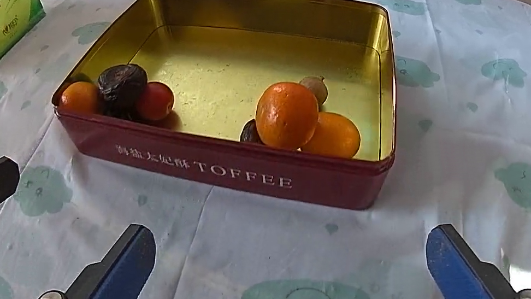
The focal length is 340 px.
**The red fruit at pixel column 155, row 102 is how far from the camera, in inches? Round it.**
9 in

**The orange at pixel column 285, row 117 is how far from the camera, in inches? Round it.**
7 in

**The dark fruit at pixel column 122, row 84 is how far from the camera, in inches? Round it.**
8 in

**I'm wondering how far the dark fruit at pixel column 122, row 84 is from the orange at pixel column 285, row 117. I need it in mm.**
120 mm

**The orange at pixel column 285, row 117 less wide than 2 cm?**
no

